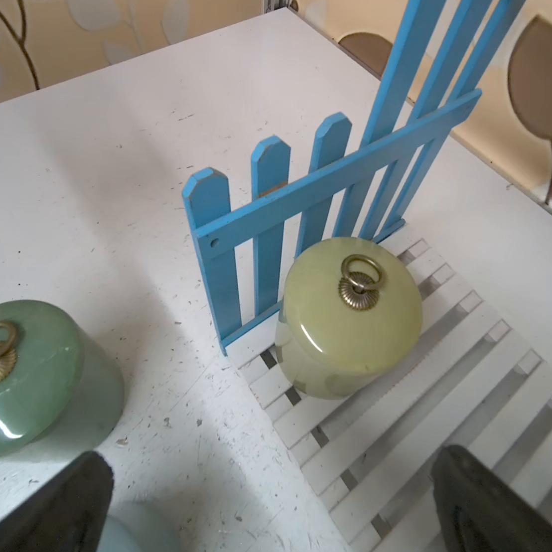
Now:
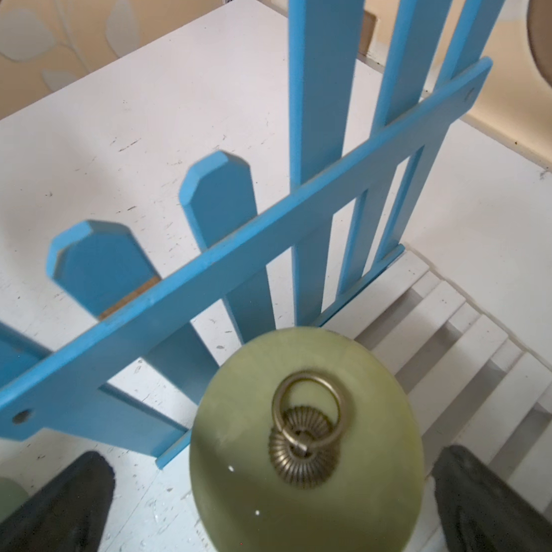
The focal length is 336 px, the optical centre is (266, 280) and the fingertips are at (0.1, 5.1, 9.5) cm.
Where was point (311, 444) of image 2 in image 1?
[365, 286]
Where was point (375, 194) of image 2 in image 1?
[400, 166]
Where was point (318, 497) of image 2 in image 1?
[366, 316]
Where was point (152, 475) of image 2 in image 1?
[210, 359]
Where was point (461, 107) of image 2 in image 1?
[458, 119]
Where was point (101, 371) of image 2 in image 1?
[246, 230]
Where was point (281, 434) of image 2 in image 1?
[347, 280]
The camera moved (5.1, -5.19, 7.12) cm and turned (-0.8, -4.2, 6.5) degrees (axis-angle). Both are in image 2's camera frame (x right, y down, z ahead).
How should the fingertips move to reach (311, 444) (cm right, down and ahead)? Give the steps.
In image 1: (365, 286)
Lens distortion: small
Corrected for the turn = (365, 286) rotated by (0.8, 4.2, -6.5) degrees = (392, 268)
Parallax in y = 268 - 444 = -176 px
Pixels from centre = 268 - 280 = -12 px
Depth = (focal length * move down - pixels from centre * move ahead) / parallax = (336 * (-5.19) - (-12) * 7.12) / (-176) = (-1743.84 - (-85.44)) / (-176) = -1658.4 / (-176) = 9.4 cm
Right of the camera: about 1.3 cm
Down from the camera: about 4.3 cm
Offset = (right, down, depth) - fingertips = (1.3, 4.3, 9.4) - (0.1, 5.1, 9.5) = (1.2, -0.8, -0.1) cm
Is that point where the fingertips would close? yes
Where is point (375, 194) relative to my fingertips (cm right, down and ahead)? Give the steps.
In image 1: (400, 166)
Lens distortion: small, but non-square pixels can throw off triangulation
Depth: about 15.4 cm
Right of the camera: about 5.0 cm
Down from the camera: about -3.7 cm
Offset = (right, down, depth) - fingertips = (5.0, -3.7, 15.4) - (0.1, 5.1, 9.5) = (4.9, -8.8, 5.9) cm
Is that point where the fingertips would close? no
